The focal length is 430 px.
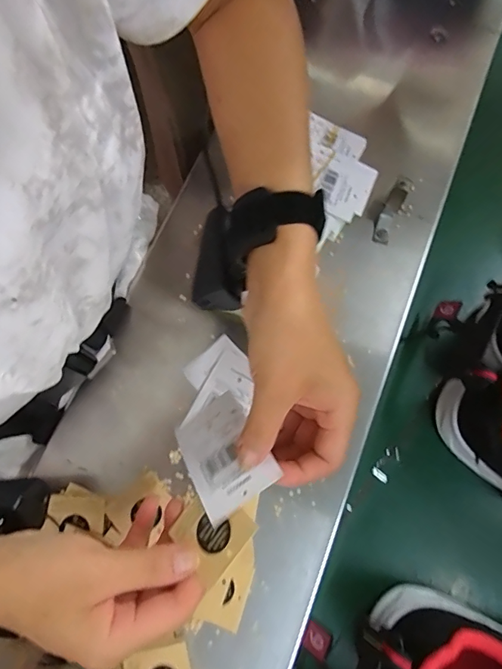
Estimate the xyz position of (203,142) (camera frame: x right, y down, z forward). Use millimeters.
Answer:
(-57, -232, 524)

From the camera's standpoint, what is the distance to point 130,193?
24.0 cm

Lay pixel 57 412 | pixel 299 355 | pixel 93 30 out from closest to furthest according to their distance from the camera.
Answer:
pixel 93 30
pixel 299 355
pixel 57 412

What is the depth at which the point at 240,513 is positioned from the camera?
0.802 feet

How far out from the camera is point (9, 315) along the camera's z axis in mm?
207

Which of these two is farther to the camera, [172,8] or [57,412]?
[57,412]

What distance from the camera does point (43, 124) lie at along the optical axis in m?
0.163

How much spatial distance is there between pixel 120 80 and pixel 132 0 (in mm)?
31

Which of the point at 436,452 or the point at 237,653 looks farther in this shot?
the point at 436,452

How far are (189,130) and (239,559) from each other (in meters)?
0.461

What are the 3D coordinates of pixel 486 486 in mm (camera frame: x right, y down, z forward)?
(203, 131, 376)

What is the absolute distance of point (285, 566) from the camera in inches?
13.10

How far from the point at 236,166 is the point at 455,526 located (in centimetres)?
35.2

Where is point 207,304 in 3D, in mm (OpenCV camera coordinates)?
(-30, -21, 299)

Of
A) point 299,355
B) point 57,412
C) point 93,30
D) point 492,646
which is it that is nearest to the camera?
point 93,30

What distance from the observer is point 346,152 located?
403mm

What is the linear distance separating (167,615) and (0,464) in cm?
21.7

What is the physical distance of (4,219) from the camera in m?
0.167

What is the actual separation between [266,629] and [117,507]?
0.143 meters

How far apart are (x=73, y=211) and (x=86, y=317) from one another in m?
0.101

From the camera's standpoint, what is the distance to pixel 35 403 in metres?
0.340

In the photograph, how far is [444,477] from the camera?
382 mm
